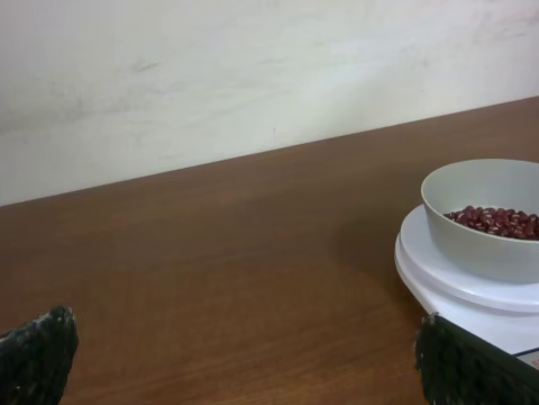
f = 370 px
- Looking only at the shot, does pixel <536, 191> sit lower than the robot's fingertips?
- No.
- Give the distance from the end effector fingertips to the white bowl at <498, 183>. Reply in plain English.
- The straight-line distance between the gripper tips and the white bowl at <498, 183> is 317 mm.
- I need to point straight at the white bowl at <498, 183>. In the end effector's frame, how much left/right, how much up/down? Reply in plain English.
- The in-plane displacement from the gripper axis to the white bowl at <498, 183> amounts to 217 mm to the right and 53 mm down.
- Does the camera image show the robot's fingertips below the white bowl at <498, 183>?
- Yes.
